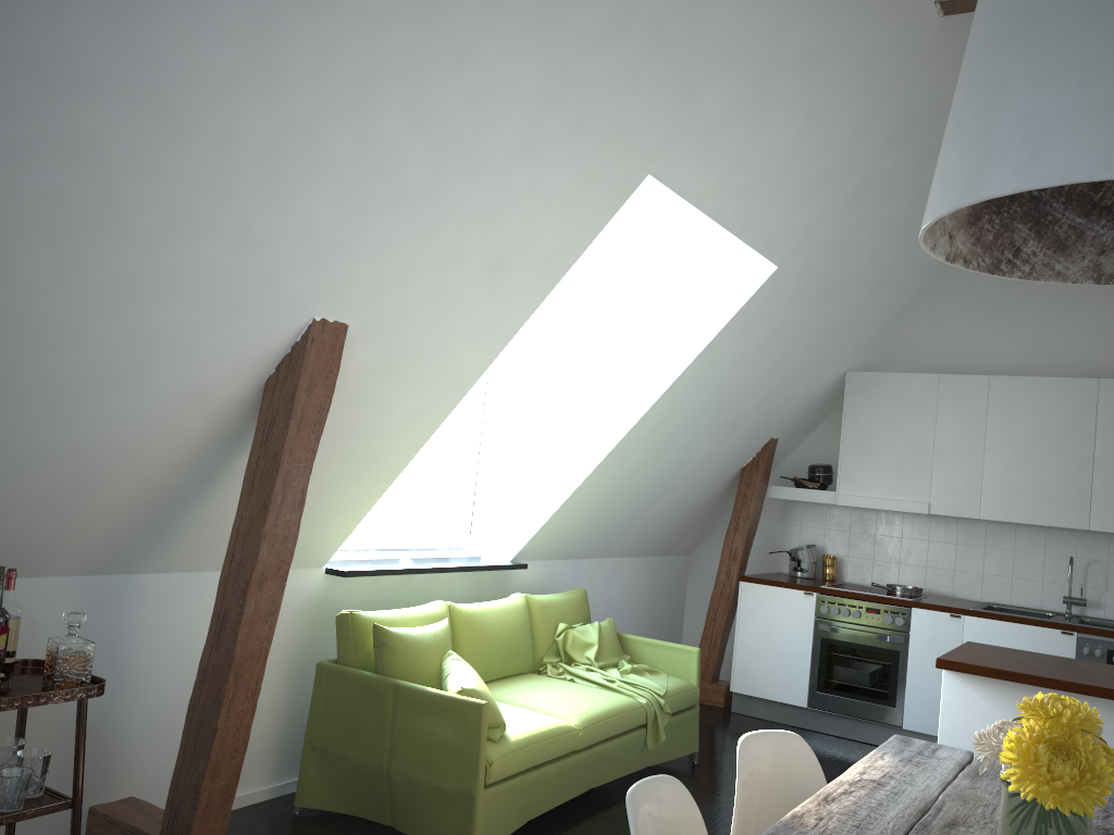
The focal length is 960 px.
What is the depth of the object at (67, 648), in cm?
272.8
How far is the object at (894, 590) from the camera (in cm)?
633.0
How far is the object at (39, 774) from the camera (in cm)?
271.9
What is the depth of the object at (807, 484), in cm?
680.8
